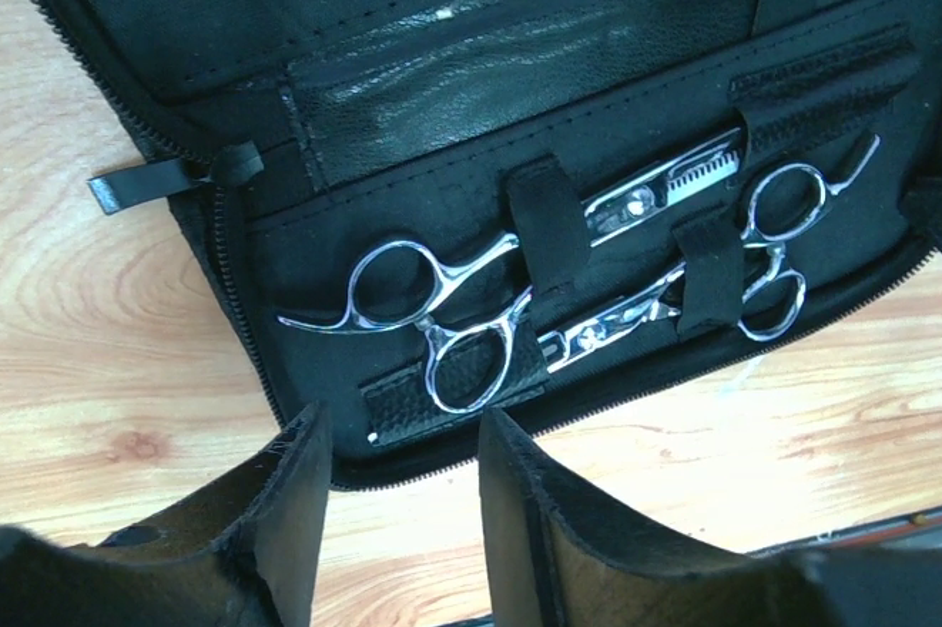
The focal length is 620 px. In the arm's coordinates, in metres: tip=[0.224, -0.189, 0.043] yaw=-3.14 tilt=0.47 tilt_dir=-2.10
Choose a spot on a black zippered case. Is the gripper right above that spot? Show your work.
Black zippered case: at (347, 124)
Going straight down, the gripper lands at: (381, 367)
Offset right in the image ≈ -0.008 m
Offset up in the image ≈ 0.064 m
Image right, in the arm's axes = (cos(yaw), sin(yaw)) = (cos(-3.14), sin(-3.14)) = (-1.000, -0.002)
Image up, in the arm's axes = (-sin(yaw), cos(yaw)) = (0.002, -1.000)
Move = offset right * image right + offset up * image up = -0.008 * (-1.000, -0.002) + 0.064 * (0.002, -1.000) = (0.008, -0.064) m
New position = tip + move = (0.224, -0.189) + (0.008, -0.064) = (0.232, -0.253) m
Distance to move = sqrt(0.008^2 + (-0.064)^2) = 0.064 m
Lined up (within 0.02 m)? 0.064 >= 0.02, so no
